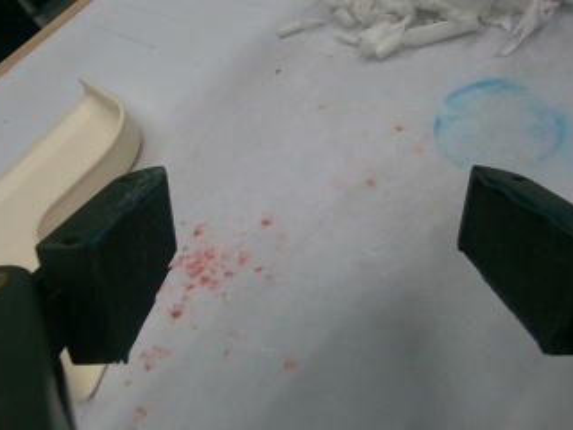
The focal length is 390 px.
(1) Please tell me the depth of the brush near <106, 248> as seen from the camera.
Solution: The camera can't see the brush from here.
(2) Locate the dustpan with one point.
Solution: <88, 142>
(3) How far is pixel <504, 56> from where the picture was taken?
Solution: About 16.5cm.
